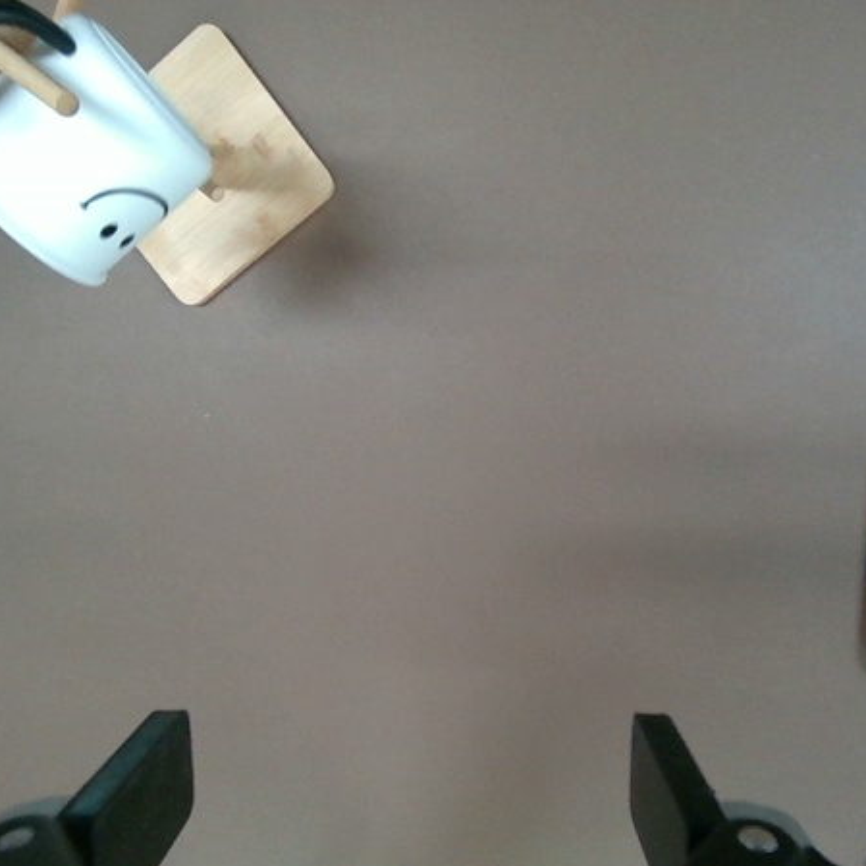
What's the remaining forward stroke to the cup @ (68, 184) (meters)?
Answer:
0.161 meters
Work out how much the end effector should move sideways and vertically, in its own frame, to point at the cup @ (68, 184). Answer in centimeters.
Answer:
15.4 centimeters to the left, then 16.9 centimeters up
